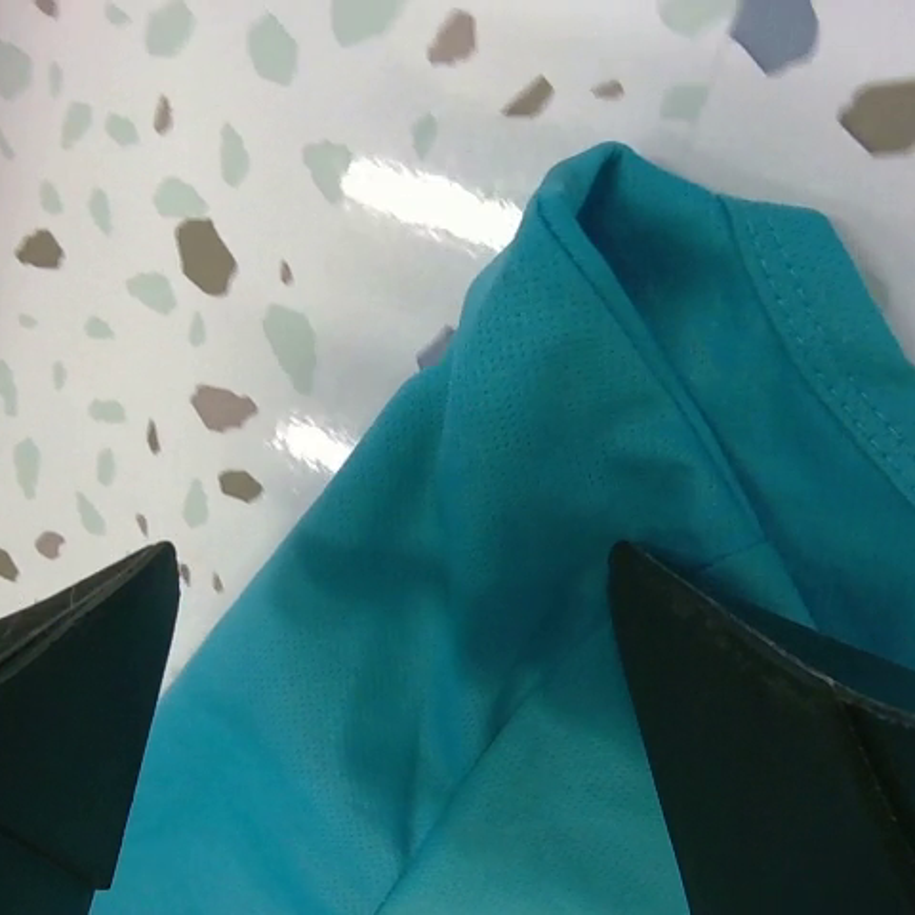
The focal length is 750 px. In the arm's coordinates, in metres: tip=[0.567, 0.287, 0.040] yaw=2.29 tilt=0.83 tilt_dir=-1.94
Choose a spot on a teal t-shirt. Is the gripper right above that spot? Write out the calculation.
Teal t-shirt: pixel (395, 734)
Going straight down, the gripper lands at: (402, 554)
Offset right in the picture ≈ -0.004 m
Offset up in the picture ≈ -0.042 m
Picture right, in the arm's axes = (cos(yaw), sin(yaw)) = (cos(2.29), sin(2.29)) = (-0.659, 0.752)
Picture up, in the arm's axes = (-sin(yaw), cos(yaw)) = (-0.752, -0.659)
Move = offset right × picture right + offset up × picture up = -0.004 × (-0.659, 0.752) + (-0.042) × (-0.752, -0.659) = (0.034, 0.025) m
New position = tip + move = (0.567, 0.287) + (0.034, 0.025) = (0.601, 0.312) m
Length of the move = √(0.034² + 0.025²) = 0.042 m
Lined up (within 0.02 m)? 0.042 ≥ 0.02, so no
